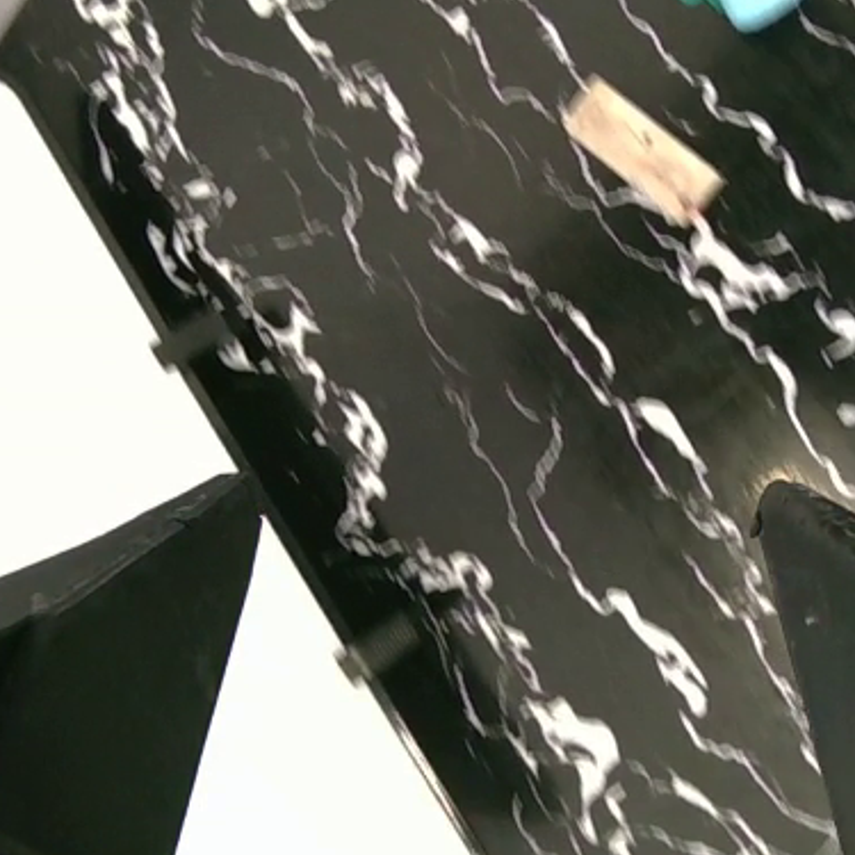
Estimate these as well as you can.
[request] What distance is the beige eraser located at (605, 124) from the camera at, in millimeters?
[reply] 301mm
[request] What lateral offset do the fingertips have to make up to be aligned with the beige eraser located at (605, 124), in millimeters?
[reply] right: 29mm
